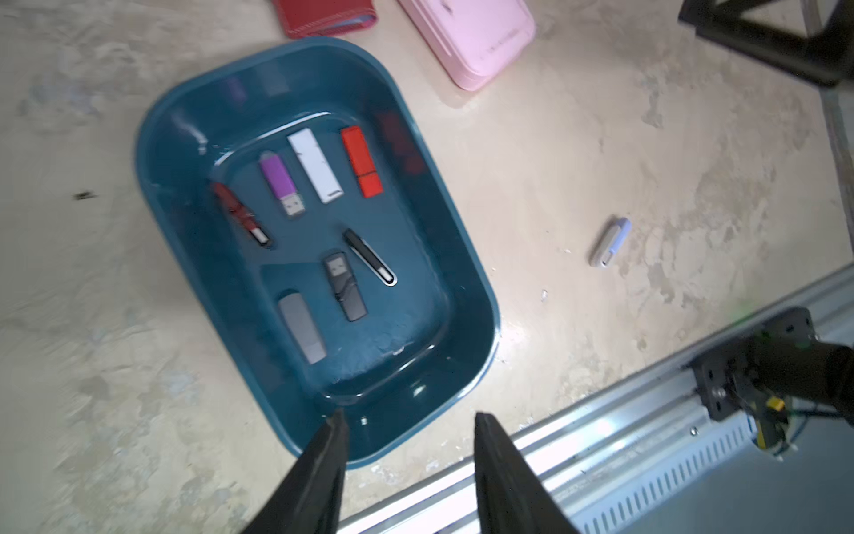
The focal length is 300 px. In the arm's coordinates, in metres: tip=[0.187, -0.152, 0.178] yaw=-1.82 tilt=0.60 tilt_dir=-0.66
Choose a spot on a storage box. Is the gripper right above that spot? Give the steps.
Storage box: at (176, 152)
Going straight down, the gripper lands at: (366, 339)
Gap right in the image: about -0.123 m
Gap up in the image: about 0.121 m
Image right, in the arm's axes = (cos(yaw), sin(yaw)) = (cos(-1.82), sin(-1.82)) = (-0.247, -0.969)
Image up, in the arm's axes = (-sin(yaw), cos(yaw)) = (0.969, -0.247)
Move = gap right * image right + gap up * image up = -0.123 * (-0.247, -0.969) + 0.121 * (0.969, -0.247) = (0.148, 0.089) m
New position = tip + move = (0.187, -0.152) + (0.148, 0.089) = (0.335, -0.063) m
Distance to move = sqrt(0.148^2 + 0.089^2) = 0.173 m
Lined up (within 0.02 m)? 0.173 >= 0.02, so no
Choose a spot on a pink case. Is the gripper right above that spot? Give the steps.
Pink case: at (472, 36)
Going straight down, the gripper lands at: (366, 339)
Gap right in the image: about 0.083 m
Gap up in the image: about 0.240 m
Image right, in the arm's axes = (cos(yaw), sin(yaw)) = (cos(-1.82), sin(-1.82)) = (-0.247, -0.969)
Image up, in the arm's axes = (-sin(yaw), cos(yaw)) = (0.969, -0.247)
Move = gap right * image right + gap up * image up = 0.083 * (-0.247, -0.969) + 0.240 * (0.969, -0.247) = (0.212, -0.140) m
New position = tip + move = (0.187, -0.152) + (0.212, -0.140) = (0.399, -0.292) m
Distance to move = sqrt(0.212^2 + (-0.140)^2) = 0.254 m
Lined up (within 0.02 m)? 0.254 >= 0.02, so no
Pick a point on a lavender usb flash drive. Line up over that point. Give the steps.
Lavender usb flash drive: at (610, 241)
Going straight down, the gripper lands at: (366, 339)
Gap right in the image: about 0.248 m
Gap up in the image: about 0.084 m
Image right, in the arm's axes = (cos(yaw), sin(yaw)) = (cos(-1.82), sin(-1.82)) = (-0.247, -0.969)
Image up, in the arm's axes = (-sin(yaw), cos(yaw)) = (0.969, -0.247)
Move = gap right * image right + gap up * image up = 0.248 * (-0.247, -0.969) + 0.084 * (0.969, -0.247) = (0.020, -0.261) m
New position = tip + move = (0.187, -0.152) + (0.020, -0.261) = (0.207, -0.413) m
Distance to move = sqrt(0.020^2 + (-0.261)^2) = 0.262 m
Lined up before moving (within 0.02 m)? 0.262 >= 0.02, so no
